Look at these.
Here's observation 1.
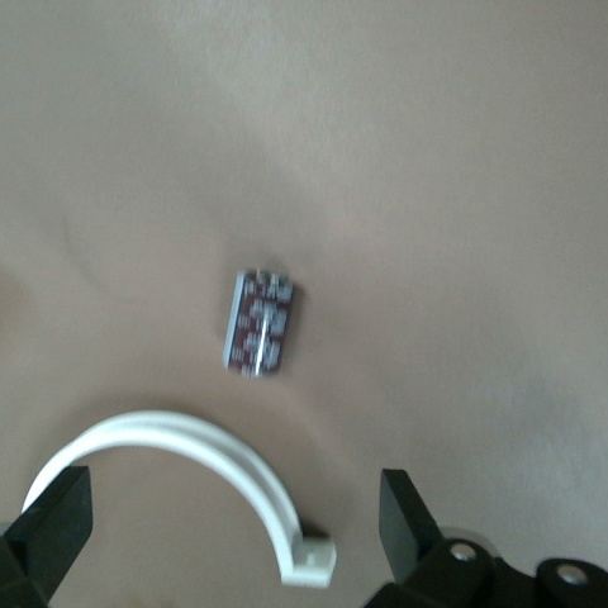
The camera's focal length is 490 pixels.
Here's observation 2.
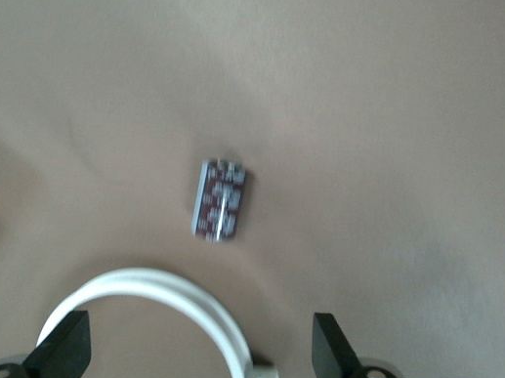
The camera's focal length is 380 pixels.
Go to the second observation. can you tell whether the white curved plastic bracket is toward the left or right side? left
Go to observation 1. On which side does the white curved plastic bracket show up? left
